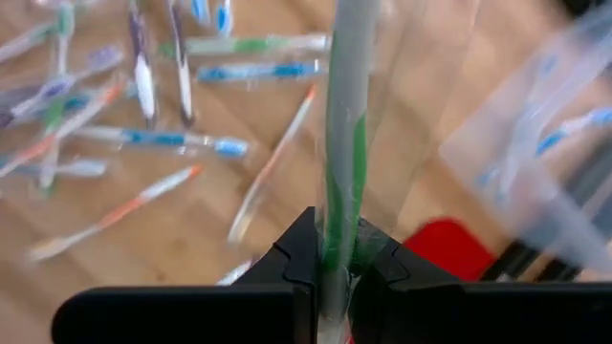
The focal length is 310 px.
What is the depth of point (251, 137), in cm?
32.8
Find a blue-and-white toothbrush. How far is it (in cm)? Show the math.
Position in the image: (228, 147)
Edges: (83, 127), (248, 150)
Size in the image = √((248 - 83)² + (150 - 127)²) = 167 px
True size ≈ 16.2 cm
Depth = focal length × true size / size in the image = 310 × 16.2 / 167 = 30.1 cm
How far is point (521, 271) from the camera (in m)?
0.35
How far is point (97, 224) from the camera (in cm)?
31.4
